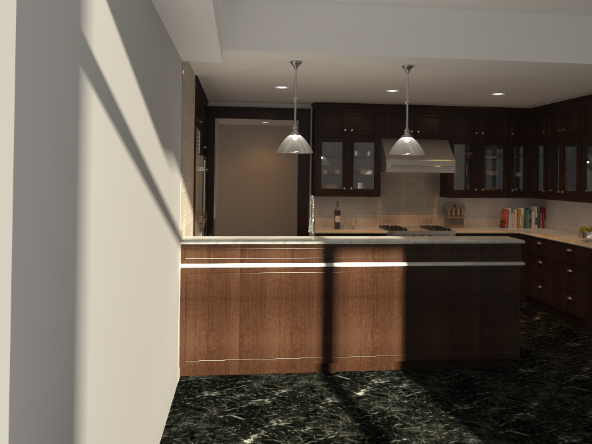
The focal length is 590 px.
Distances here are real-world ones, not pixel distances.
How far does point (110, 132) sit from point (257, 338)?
302 centimetres

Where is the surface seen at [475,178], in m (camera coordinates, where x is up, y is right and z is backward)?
(0.59, 2.47, -7.98)

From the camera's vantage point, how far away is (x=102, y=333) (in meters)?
2.05

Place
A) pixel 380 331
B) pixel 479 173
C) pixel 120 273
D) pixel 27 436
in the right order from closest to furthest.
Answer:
pixel 27 436, pixel 120 273, pixel 380 331, pixel 479 173

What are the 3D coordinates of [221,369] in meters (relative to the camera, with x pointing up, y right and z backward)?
(-1.18, -0.59, -4.88)

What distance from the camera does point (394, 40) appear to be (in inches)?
183

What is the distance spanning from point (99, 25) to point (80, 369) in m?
1.06

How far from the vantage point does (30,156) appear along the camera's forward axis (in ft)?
4.27

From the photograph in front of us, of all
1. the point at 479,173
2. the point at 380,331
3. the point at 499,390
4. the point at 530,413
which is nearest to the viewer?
the point at 530,413

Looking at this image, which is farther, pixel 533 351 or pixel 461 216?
pixel 461 216

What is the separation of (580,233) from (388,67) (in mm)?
3149

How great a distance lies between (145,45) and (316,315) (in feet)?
9.09

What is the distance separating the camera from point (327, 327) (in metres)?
4.86

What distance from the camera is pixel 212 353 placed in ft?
15.7

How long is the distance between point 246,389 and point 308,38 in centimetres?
275

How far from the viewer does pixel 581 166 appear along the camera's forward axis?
6824 mm

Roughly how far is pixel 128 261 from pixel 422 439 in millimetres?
2260

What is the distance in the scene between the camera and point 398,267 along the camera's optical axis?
4866mm

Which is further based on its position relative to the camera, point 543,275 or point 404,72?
point 543,275

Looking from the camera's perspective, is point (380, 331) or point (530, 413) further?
point (380, 331)

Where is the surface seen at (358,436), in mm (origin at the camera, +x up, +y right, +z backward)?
(-1324, 393, -3771)

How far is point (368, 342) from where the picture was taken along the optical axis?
16.1ft

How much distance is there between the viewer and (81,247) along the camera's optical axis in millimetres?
1750
